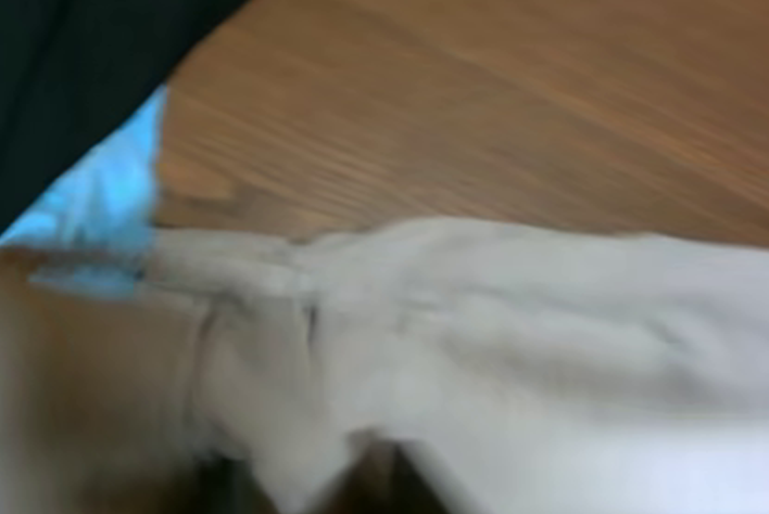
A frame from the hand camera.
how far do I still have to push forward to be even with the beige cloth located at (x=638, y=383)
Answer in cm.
Along the gripper's pointing direction, the beige cloth lies ahead of the fingertips by 11 centimetres.
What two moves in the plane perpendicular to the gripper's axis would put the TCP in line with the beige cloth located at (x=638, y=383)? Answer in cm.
Aligning the claw with the beige cloth located at (x=638, y=383) in gripper coordinates takes 12 centimetres right and 7 centimetres down.
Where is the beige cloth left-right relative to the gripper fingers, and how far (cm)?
The lateral offset of the beige cloth from the gripper fingertips is 12 centimetres right.
